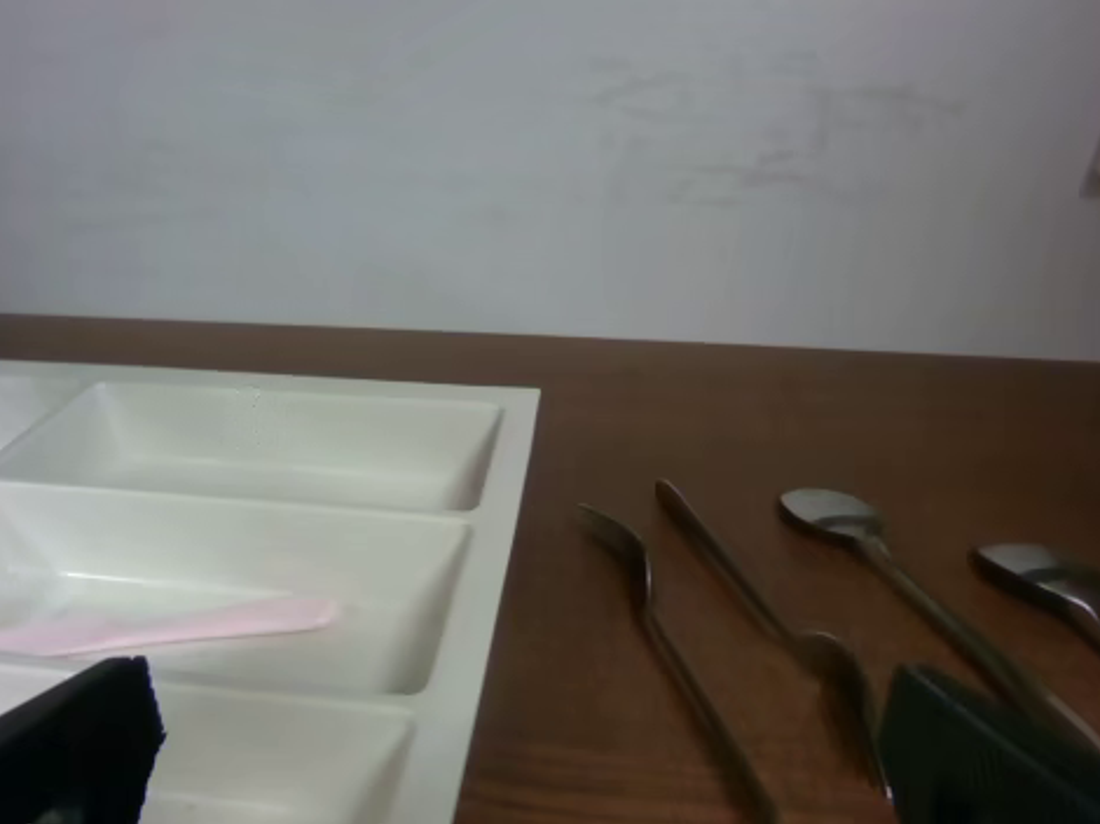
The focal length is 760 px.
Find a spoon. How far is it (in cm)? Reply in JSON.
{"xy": [836, 516], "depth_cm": 40.2}
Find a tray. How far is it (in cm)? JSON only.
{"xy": [167, 516], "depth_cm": 35.0}
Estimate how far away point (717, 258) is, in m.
0.569
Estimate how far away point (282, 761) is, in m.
0.252
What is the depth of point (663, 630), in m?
0.334
